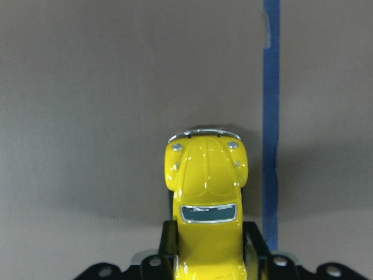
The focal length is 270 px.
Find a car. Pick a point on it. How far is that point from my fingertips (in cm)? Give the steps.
Where the fingertips would meet: at (208, 237), depth ≈ 16.0 cm
Car: at (207, 175), depth ≈ 14.4 cm
Forward = object depth - fingertip depth = 14.4 - 16.0 = -1.6 cm
Right of the fingertips ≈ -0.2 cm
Down from the fingertips ≈ -3.9 cm
Total distance = sqrt(forward^2 + right^2 + down^2) = sqrt((-1.6)^2 + (-0.2)^2 + (-3.9)^2) = 4.2 cm
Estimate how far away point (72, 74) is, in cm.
16.2
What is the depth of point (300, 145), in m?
0.171
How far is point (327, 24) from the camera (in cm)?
16.0
